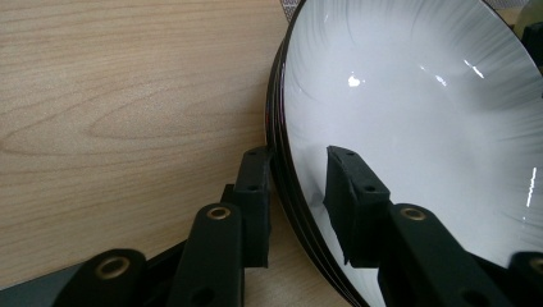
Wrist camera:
Prompt: Find the distance between the point at column 126, row 154 and the camera.
Response: That's 4.6 in.

Prompt: From the camera's point of view, is the point at column 168, row 132 or the point at column 71, row 246 farther away?
Response: The point at column 168, row 132 is the more distant one.

Prompt: Can you tell how far the point at column 113, row 123 is from the camera?
Response: 4.6 in, roughly.

Prompt: What's the distance from my viewpoint to the point at column 159, row 242?
Response: About 4.5 in from the camera.

Prompt: The point at column 419, row 193 — depth?
Response: Approximately 6.3 in.

